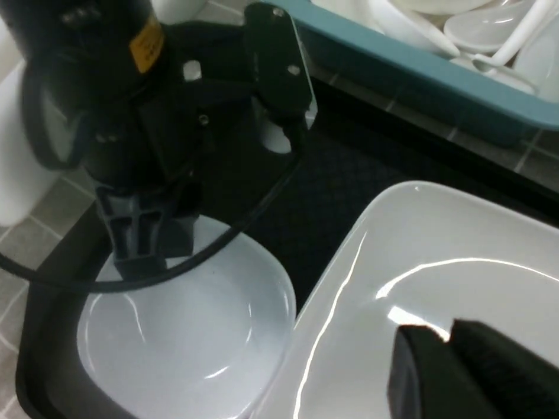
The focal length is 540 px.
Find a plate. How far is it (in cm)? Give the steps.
Pixel: (183, 341)
Edge pixels: (98, 386), (295, 307)
Apparent size = √((295 − 98)² + (386 − 307)²) = 212 px
Physical size ≈ 13.9 cm
Depth = focal length × physical size ÷ apparent size = 540 × 13.9 ÷ 212 = 35.4 cm
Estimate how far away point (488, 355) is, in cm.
9.3
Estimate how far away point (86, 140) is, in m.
0.226
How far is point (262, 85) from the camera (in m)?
0.234
